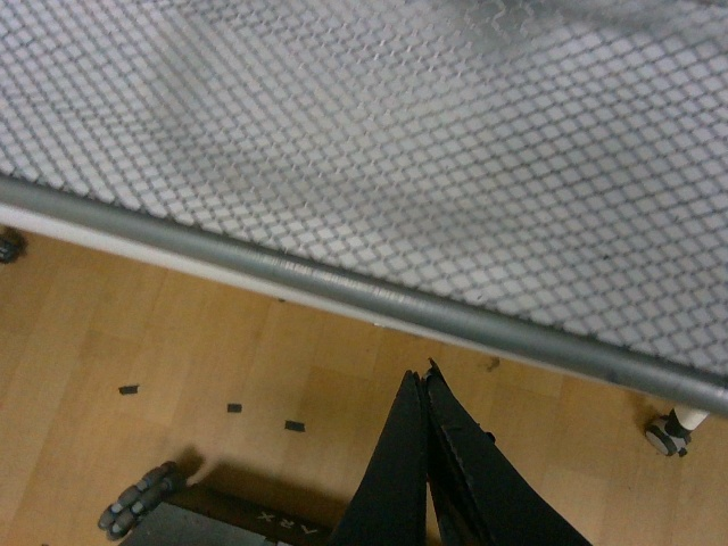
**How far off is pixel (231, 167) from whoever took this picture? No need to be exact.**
~18 centimetres

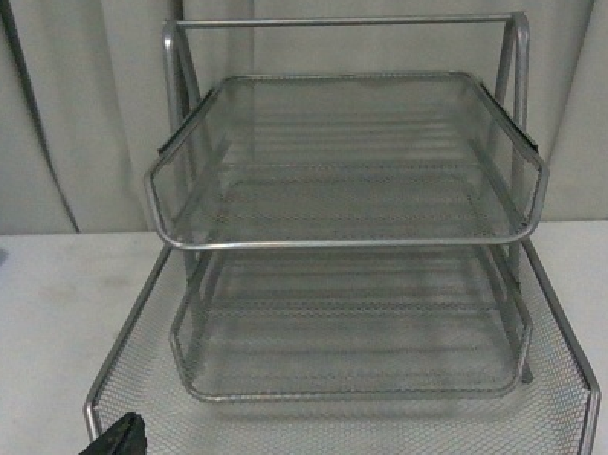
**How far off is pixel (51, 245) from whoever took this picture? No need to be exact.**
~73 centimetres

